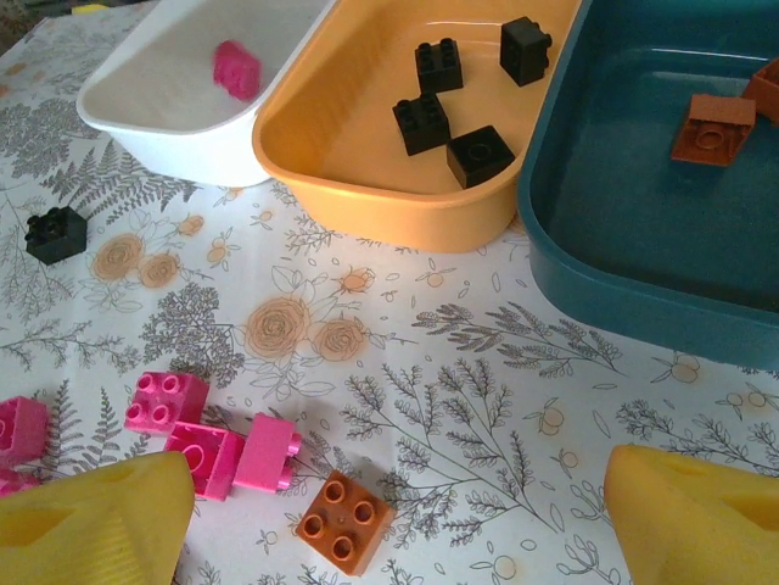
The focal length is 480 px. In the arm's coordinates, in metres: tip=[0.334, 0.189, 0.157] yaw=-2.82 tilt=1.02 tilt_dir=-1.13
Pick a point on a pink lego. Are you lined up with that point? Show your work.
Pink lego: at (274, 441)
Going straight down, the gripper lands at: (459, 540)
Gap right in the image ≈ -0.078 m
Gap up in the image ≈ 0.041 m
Image right, in the arm's axes = (cos(yaw), sin(yaw)) = (cos(-2.82), sin(-2.82)) = (-0.949, -0.316)
Image up, in the arm's axes = (-sin(yaw), cos(yaw)) = (0.316, -0.949)
Move = gap right * image right + gap up * image up = -0.078 * (-0.949, -0.316) + 0.041 * (0.316, -0.949) = (0.087, -0.014) m
Target = tip + move = (0.334, 0.189) + (0.087, -0.014) = (0.421, 0.175) m
Length of the move = sqrt(0.087^2 + (-0.014)^2) = 0.088 m
Lined up (within 0.02 m)? 0.088 >= 0.02, so no
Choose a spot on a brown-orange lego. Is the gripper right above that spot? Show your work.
Brown-orange lego: at (345, 524)
Going straight down, the gripper lands at: (459, 540)
Gap right in the image ≈ -0.047 m
Gap up in the image ≈ 0.006 m
Image right, in the arm's axes = (cos(yaw), sin(yaw)) = (cos(-2.82), sin(-2.82)) = (-0.949, -0.316)
Image up, in the arm's axes = (-sin(yaw), cos(yaw)) = (0.316, -0.949)
Move = gap right * image right + gap up * image up = -0.047 * (-0.949, -0.316) + 0.006 * (0.316, -0.949) = (0.046, 0.009) m
Target = tip + move = (0.334, 0.189) + (0.046, 0.009) = (0.380, 0.198) m
Length of the move = sqrt(0.046^2 + 0.009^2) = 0.047 m
Lined up (within 0.02 m)? 0.047 >= 0.02, so no
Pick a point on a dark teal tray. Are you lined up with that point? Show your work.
Dark teal tray: at (655, 249)
Going straight down, the gripper lands at: (459, 540)
Gap right in the image ≈ 0.120 m
Gap up in the image ≈ 0.135 m
Image right, in the arm's axes = (cos(yaw), sin(yaw)) = (cos(-2.82), sin(-2.82)) = (-0.949, -0.316)
Image up, in the arm's axes = (-sin(yaw), cos(yaw)) = (0.316, -0.949)
Move = gap right * image right + gap up * image up = 0.120 * (-0.949, -0.316) + 0.135 * (0.316, -0.949) = (-0.071, -0.166) m
Target = tip + move = (0.334, 0.189) + (-0.071, -0.166) = (0.263, 0.023) m
Length of the move = sqrt((-0.071)^2 + (-0.166)^2) = 0.181 m
Lined up (within 0.02 m)? 0.181 >= 0.02, so no
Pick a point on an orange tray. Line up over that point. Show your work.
Orange tray: at (325, 137)
Going straight down, the gripper lands at: (459, 540)
Gap right in the image ≈ -0.068 m
Gap up in the image ≈ 0.254 m
Image right, in the arm's axes = (cos(yaw), sin(yaw)) = (cos(-2.82), sin(-2.82)) = (-0.949, -0.316)
Image up, in the arm's axes = (-sin(yaw), cos(yaw)) = (0.316, -0.949)
Move = gap right * image right + gap up * image up = -0.068 * (-0.949, -0.316) + 0.254 * (0.316, -0.949) = (0.145, -0.220) m
Target = tip + move = (0.334, 0.189) + (0.145, -0.220) = (0.479, -0.031) m
Length of the move = sqrt(0.145^2 + (-0.220)^2) = 0.263 m
Lined up already (within 0.02 m)? 0.263 >= 0.02, so no
